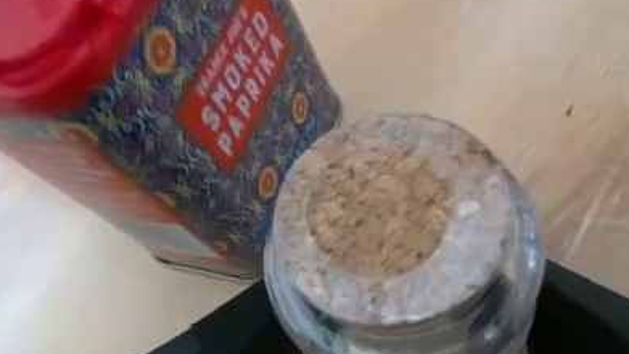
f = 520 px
Prompt: Which is nearer to the camera, would you say: the spot at (123, 203) or the spot at (367, 182)? Format: JSON
Response: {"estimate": "spot at (367, 182)"}

Prompt: is the camera less than 4 centimetres away from the spot at (163, 18)
Format: JSON
Response: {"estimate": false}

Prompt: does the spot at (583, 269) sit closer to the lens than the spot at (380, 279) does
Format: JSON
Response: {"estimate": false}

Prompt: Can you measure the spot at (314, 74) to the spot at (163, 18)? In centimetres, please. Roughly is fine. Format: JSON
Response: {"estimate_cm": 6}

